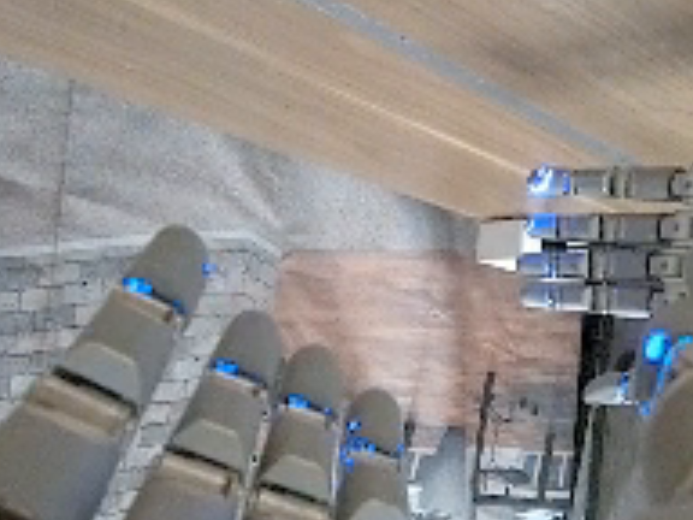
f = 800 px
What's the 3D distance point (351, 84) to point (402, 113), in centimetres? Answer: 6 cm
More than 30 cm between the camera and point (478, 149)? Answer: Yes
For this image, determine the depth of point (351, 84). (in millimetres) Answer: 609 mm
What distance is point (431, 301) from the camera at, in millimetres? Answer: 997 mm
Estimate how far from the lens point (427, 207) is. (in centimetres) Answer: 99 cm
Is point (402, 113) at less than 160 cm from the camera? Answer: Yes
